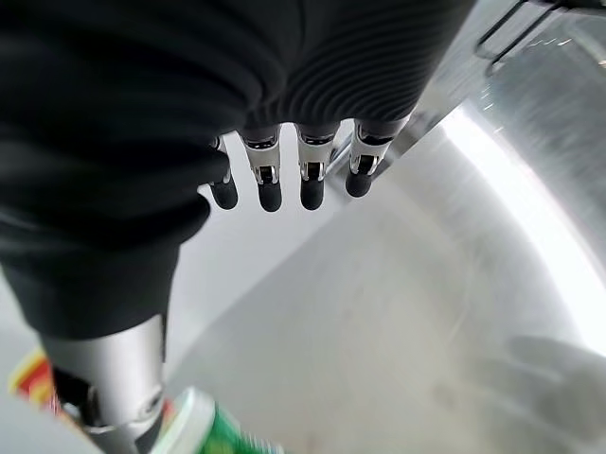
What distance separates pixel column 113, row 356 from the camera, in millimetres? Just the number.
62
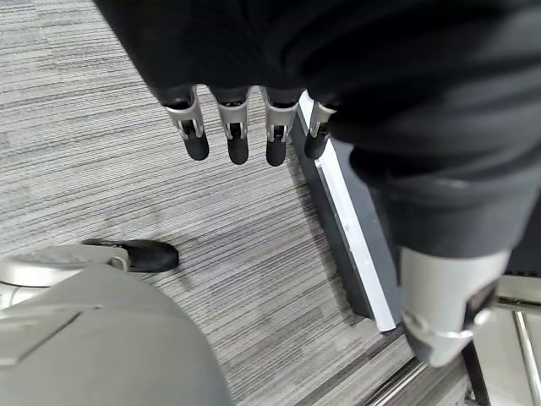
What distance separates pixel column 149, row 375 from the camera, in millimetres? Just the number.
105
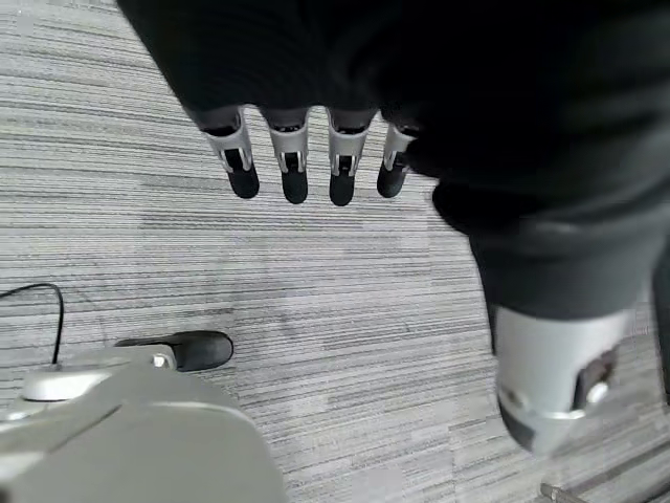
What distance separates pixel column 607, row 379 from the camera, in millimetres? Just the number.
75
